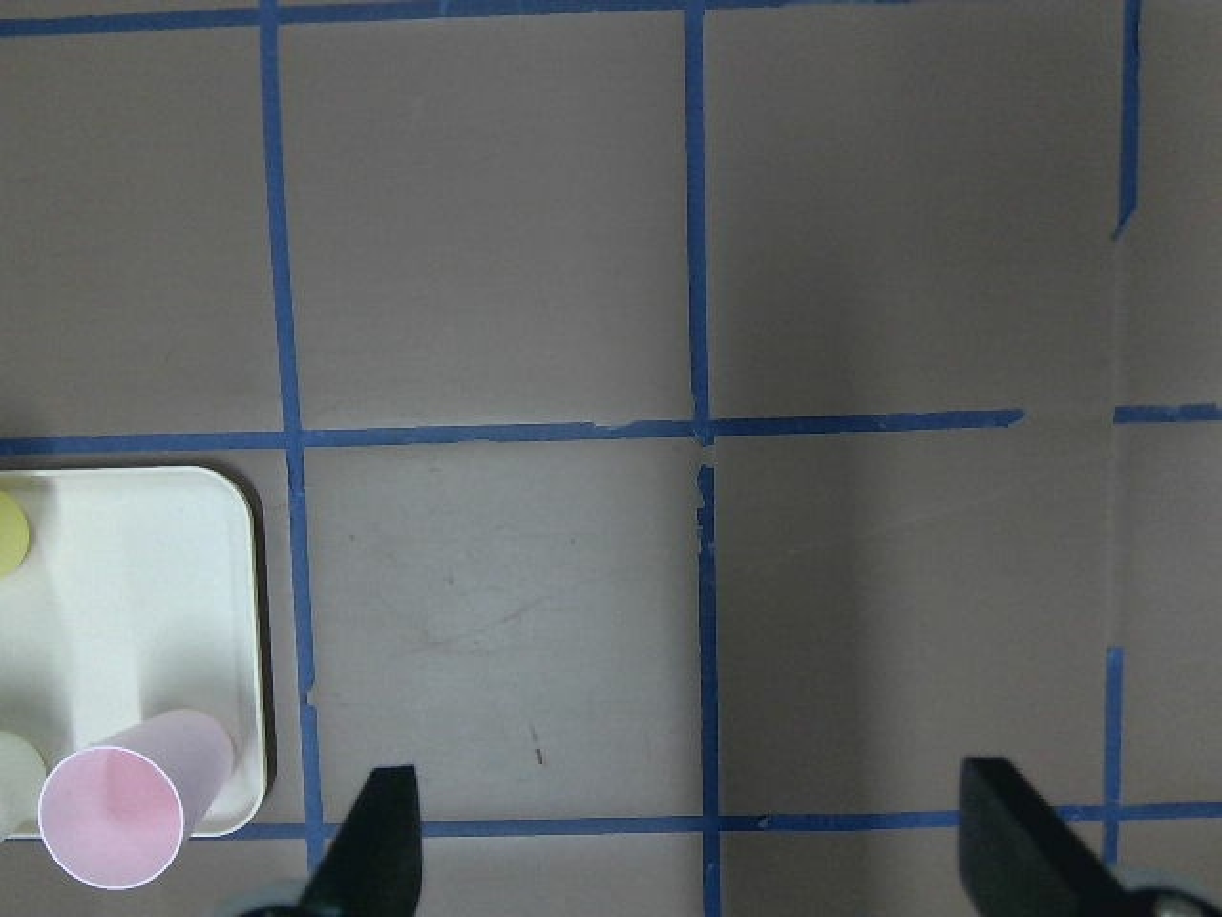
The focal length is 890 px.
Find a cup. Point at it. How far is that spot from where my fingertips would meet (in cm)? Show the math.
Where the fingertips would meet: pixel (685, 779), depth ≈ 16.0 cm
Cup: pixel (121, 803), depth ≈ 49.8 cm
Ahead = object depth - fingertip depth = 49.8 - 16.0 = 33.8 cm
Right of the fingertips ≈ -29.2 cm
Down from the fingertips ≈ 13.5 cm
Straight-line distance = √(ahead² + right² + down²) = √(33.8² + (-29.2)² + 13.5²) = 46.7 cm
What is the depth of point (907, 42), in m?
0.495
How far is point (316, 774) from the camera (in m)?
0.537
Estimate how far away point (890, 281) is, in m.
0.507
